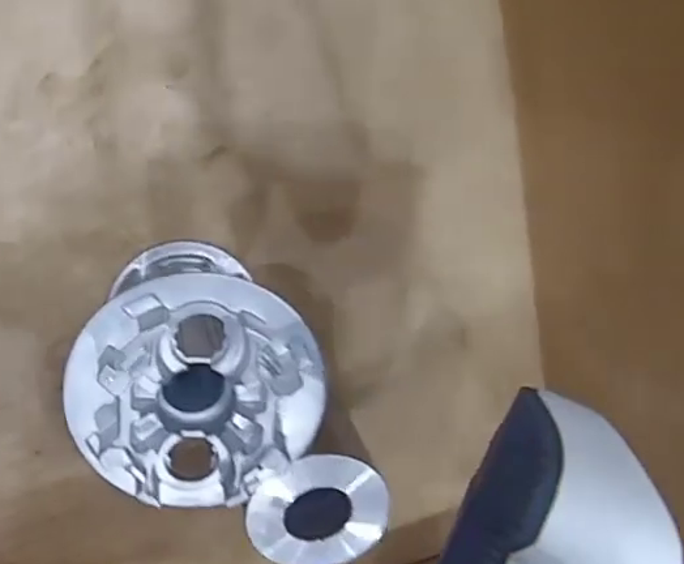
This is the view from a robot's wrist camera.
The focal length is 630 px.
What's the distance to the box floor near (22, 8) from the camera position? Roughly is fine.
In camera coordinates, the box floor near (22, 8) has a depth of 15 cm.
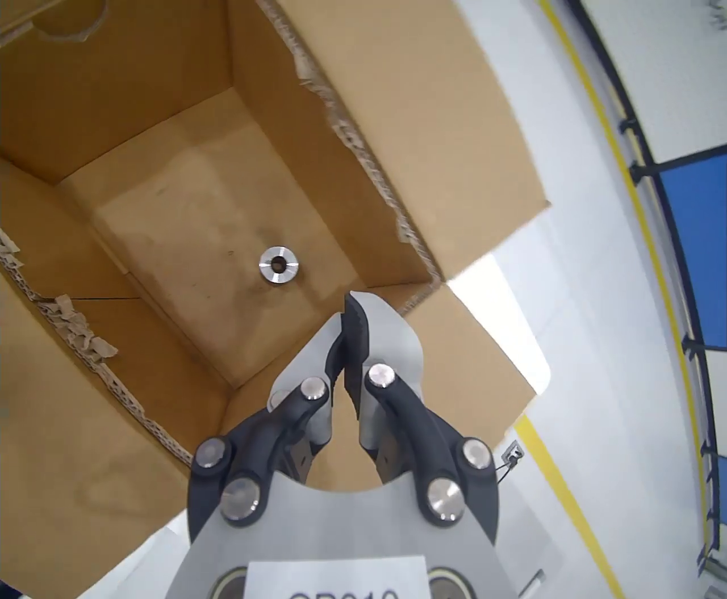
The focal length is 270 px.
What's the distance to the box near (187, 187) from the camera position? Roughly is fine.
In camera coordinates, the box near (187, 187) has a depth of 30 cm.
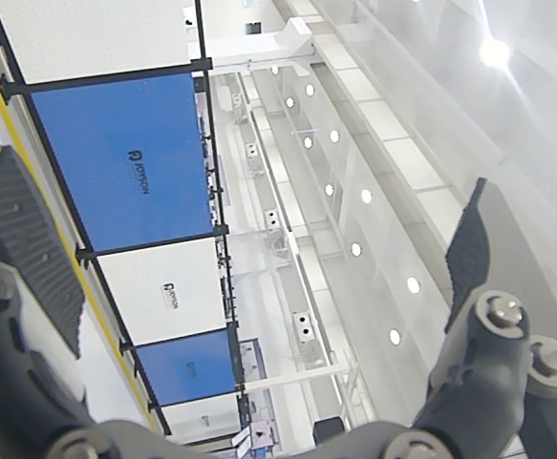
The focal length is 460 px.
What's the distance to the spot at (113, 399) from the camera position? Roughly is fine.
In camera coordinates, the spot at (113, 399) has a depth of 412 cm.
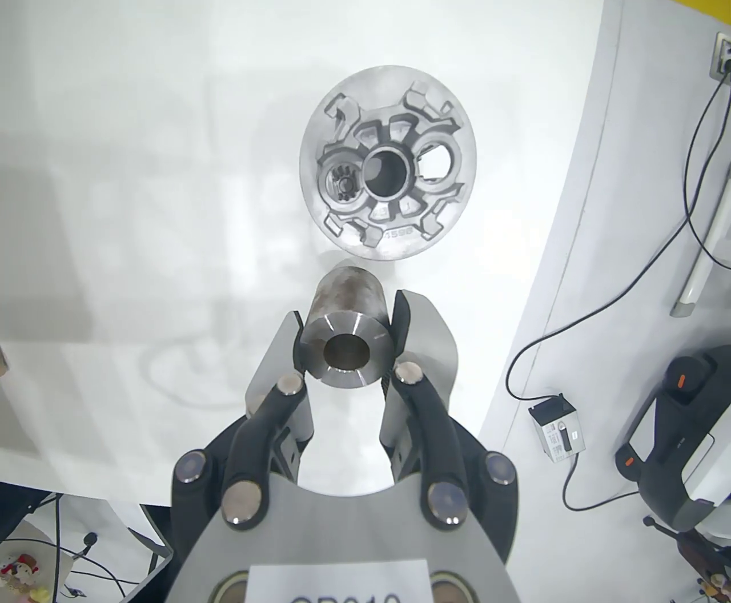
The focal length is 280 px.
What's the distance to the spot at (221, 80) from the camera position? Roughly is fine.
In camera coordinates, the spot at (221, 80) has a depth of 12 cm.
